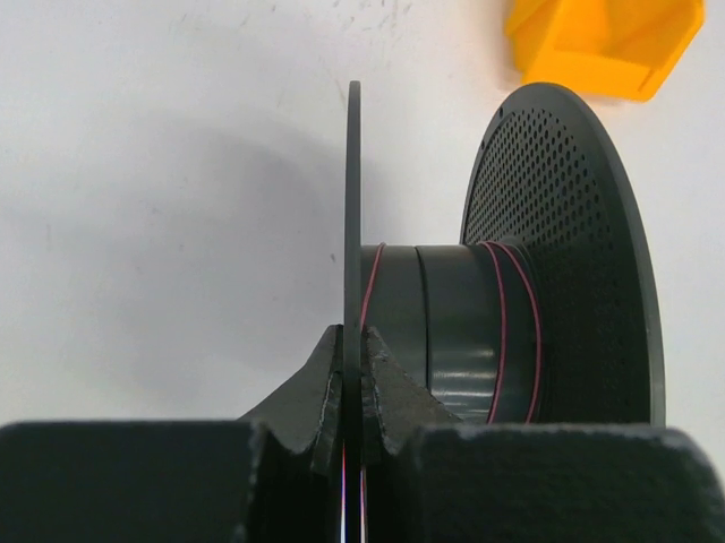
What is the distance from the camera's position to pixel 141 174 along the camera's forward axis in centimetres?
33.1

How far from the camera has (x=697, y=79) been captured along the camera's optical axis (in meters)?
0.45

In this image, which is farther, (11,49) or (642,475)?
(11,49)

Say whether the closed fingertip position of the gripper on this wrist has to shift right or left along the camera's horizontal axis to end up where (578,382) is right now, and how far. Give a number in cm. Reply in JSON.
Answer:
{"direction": "right", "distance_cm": 6.0}

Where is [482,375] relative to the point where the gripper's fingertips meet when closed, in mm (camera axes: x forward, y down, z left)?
(8, 13, -39)

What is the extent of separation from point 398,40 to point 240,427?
1.310ft

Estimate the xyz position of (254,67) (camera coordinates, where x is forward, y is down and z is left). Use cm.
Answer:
(35.4, -14.7, 7.8)

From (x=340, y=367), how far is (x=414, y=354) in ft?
0.18

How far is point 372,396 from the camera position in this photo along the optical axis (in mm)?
91

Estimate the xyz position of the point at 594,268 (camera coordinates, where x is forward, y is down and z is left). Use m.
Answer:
(0.128, -0.001, -0.061)

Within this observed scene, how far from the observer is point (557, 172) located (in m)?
0.15

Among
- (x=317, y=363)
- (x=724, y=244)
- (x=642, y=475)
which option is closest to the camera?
(x=642, y=475)

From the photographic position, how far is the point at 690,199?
0.44m

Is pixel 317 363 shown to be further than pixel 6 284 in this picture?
No

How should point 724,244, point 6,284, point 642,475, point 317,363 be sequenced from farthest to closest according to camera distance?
point 724,244
point 6,284
point 317,363
point 642,475

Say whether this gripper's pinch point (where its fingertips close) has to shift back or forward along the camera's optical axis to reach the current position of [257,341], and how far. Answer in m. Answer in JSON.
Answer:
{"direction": "forward", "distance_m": 0.192}

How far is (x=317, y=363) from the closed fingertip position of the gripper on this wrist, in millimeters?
42

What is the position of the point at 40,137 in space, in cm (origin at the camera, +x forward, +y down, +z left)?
(31.8, -8.7, 21.0)

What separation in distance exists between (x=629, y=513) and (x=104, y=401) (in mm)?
346

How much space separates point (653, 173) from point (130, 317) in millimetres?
440

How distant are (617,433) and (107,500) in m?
0.03

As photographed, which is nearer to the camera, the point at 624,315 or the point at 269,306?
the point at 624,315

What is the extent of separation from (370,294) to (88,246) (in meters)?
0.24

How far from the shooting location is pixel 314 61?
36.5 centimetres

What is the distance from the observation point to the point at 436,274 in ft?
0.56

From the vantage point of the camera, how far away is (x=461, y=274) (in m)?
0.17

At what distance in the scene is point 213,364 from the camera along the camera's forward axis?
333 millimetres
